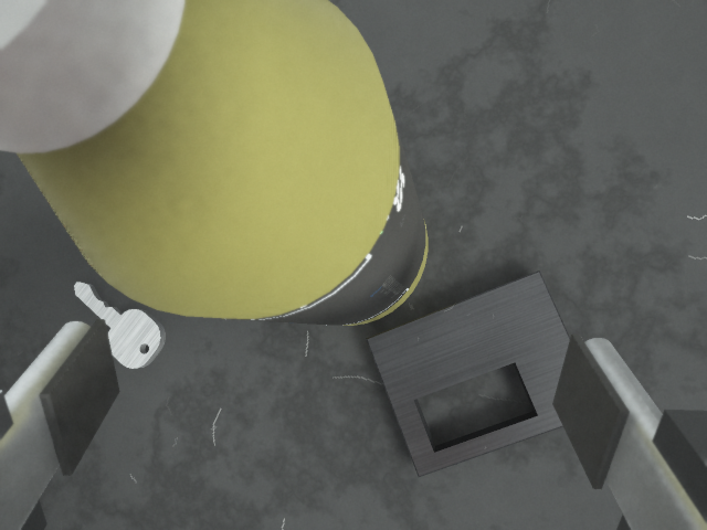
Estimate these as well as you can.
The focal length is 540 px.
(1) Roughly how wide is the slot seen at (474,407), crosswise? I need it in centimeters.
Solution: 1.8 cm
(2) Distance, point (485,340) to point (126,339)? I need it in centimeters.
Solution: 13.5 cm
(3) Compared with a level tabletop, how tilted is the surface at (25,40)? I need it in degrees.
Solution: 90°
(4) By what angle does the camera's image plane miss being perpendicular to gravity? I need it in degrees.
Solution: 13°
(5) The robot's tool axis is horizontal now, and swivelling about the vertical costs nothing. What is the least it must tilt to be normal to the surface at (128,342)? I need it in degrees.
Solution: 90°
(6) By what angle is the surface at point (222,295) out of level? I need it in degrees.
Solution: 63°
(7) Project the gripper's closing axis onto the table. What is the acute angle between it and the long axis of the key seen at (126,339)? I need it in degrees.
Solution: 37°
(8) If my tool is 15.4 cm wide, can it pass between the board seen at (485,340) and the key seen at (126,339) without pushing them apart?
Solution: No
